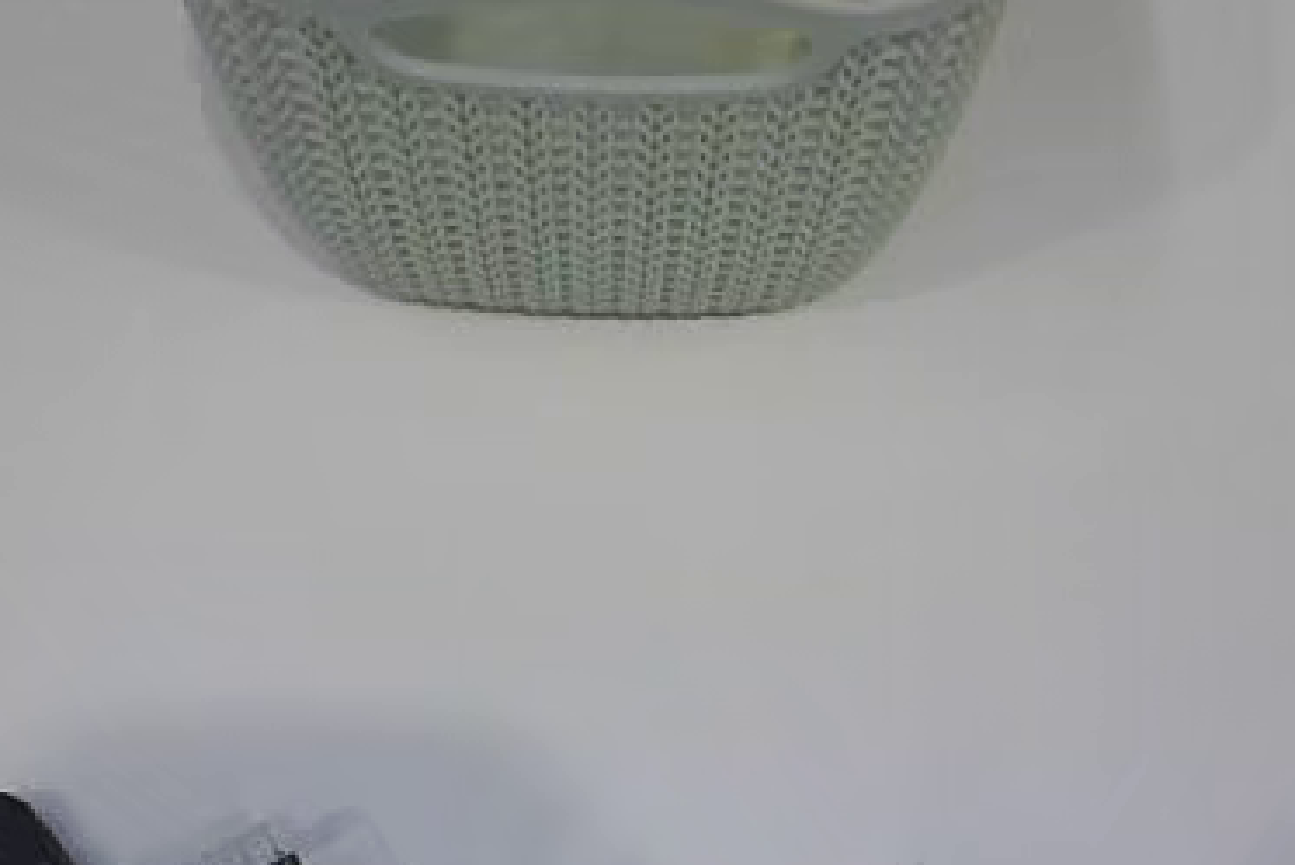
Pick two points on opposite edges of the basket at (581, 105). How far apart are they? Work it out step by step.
Real size ~ 13.1 cm
Edges: (220, 90), (970, 90)
Size in the image = 970 - 220 = 750 px
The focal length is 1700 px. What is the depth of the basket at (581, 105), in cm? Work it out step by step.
Distance = focal length * real size / size in the image = 1700 * 13.1 / 750 = 29.7 cm
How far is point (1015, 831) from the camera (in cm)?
29.7
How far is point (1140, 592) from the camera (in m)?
0.322
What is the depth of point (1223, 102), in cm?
38.4
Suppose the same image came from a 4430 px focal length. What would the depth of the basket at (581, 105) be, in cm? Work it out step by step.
Distance = focal length * real size / size in the image = 4430 * 13.1 / 750 = 77.4 cm
